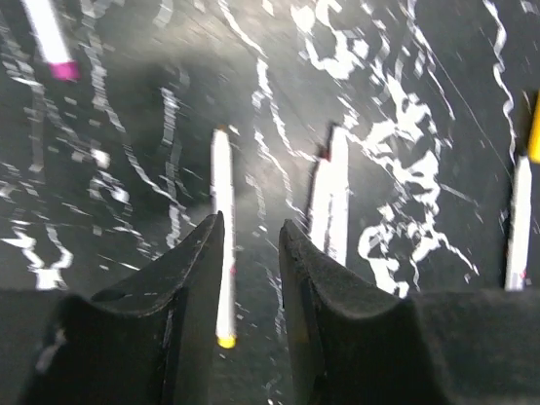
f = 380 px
Q1. depth of the pink marker @ (54, 56)
A1. Approx. 172 millimeters.

Q2. Is the pink marker @ (54, 56) left or right of the robot hand?
A2. Left.

